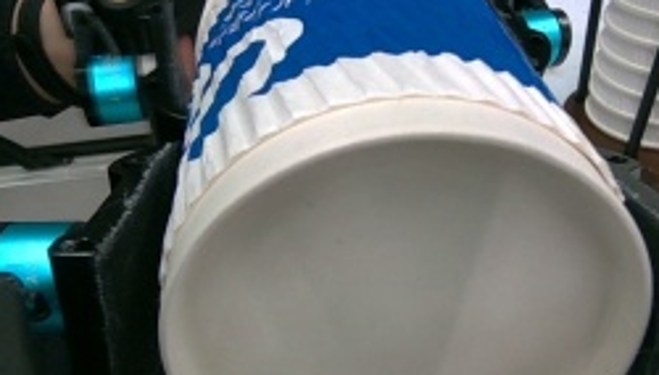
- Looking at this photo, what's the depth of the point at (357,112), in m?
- Roughly 0.063 m from the viewpoint.
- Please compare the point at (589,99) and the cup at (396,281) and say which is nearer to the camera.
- The cup at (396,281) is in front.
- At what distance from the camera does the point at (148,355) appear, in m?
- Maybe 0.087 m.
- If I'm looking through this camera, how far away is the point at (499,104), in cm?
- I'd say 6.5 cm.
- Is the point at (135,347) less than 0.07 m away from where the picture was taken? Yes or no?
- No
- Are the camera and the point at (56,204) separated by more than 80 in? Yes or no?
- No
